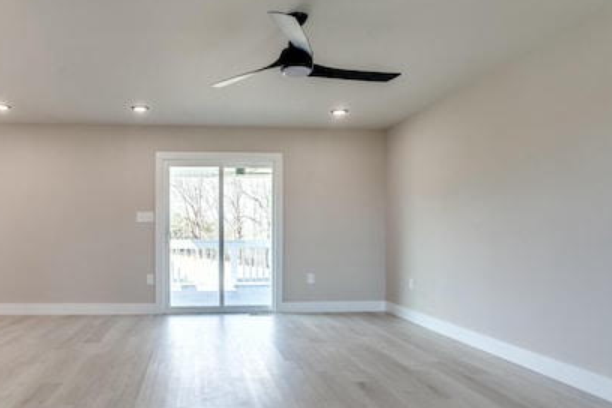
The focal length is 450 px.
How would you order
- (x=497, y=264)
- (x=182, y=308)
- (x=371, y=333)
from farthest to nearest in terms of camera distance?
(x=182, y=308), (x=371, y=333), (x=497, y=264)

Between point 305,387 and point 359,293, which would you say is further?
point 359,293

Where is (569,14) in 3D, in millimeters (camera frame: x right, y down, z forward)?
(1573, -1143, 2880)

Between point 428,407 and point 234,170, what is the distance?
3.80 meters

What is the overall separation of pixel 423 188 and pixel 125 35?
3424 mm

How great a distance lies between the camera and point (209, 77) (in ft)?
12.3

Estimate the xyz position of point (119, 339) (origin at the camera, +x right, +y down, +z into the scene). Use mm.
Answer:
(-1790, 1297, 4071)

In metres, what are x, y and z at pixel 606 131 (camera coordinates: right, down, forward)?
(1.80, -0.43, 2.88)

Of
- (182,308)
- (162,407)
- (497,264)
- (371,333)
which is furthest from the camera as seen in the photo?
(182,308)

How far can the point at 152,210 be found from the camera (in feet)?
17.8

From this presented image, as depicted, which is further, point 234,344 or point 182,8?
point 234,344

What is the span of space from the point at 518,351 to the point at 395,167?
2756 millimetres

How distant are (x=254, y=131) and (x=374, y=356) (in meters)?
3.20

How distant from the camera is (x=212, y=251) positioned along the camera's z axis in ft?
18.4

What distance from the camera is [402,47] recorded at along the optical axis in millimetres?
3291

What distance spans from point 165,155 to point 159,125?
0.38 m

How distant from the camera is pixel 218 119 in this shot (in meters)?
5.21

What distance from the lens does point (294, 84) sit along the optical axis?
157 inches

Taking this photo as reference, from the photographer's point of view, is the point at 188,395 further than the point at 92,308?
No

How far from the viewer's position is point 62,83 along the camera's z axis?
3.81m

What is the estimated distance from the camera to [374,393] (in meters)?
2.87

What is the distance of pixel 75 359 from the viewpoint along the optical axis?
340 centimetres

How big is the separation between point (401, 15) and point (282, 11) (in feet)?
2.39
